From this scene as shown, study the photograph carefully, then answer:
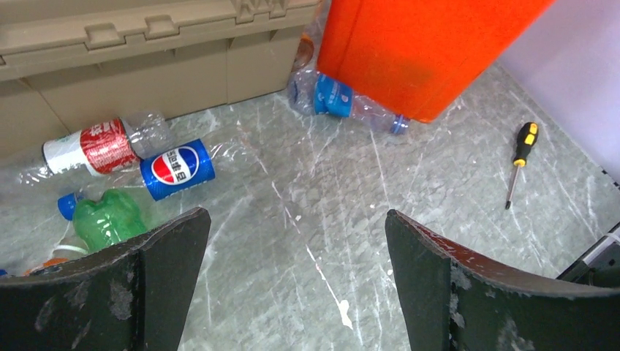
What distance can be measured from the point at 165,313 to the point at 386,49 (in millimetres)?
448

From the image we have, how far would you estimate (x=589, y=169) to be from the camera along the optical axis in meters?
0.601

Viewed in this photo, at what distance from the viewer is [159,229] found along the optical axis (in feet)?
0.365

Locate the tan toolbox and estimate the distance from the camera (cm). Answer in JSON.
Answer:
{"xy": [147, 51], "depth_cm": 30.5}

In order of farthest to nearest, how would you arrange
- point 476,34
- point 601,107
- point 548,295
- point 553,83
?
point 553,83
point 601,107
point 476,34
point 548,295

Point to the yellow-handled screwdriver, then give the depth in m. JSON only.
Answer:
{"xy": [520, 156], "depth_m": 0.553}

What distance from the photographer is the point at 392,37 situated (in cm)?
43.5

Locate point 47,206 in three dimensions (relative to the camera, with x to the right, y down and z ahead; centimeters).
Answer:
(-30.8, 3.4, 36.6)

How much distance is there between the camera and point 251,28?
34.4cm

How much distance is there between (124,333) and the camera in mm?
81

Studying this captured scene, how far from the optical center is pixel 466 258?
88 millimetres

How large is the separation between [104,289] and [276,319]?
0.323m

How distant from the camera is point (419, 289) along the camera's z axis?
10.4cm

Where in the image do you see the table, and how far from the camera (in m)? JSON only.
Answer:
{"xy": [439, 175], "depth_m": 0.513}

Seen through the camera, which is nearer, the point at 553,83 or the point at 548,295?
the point at 548,295

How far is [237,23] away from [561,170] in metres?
0.621

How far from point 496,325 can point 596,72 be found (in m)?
0.786

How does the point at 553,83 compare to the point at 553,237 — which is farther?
the point at 553,83

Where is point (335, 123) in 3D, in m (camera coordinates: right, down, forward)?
(0.044, -0.087, 0.516)

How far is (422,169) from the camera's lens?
0.512m
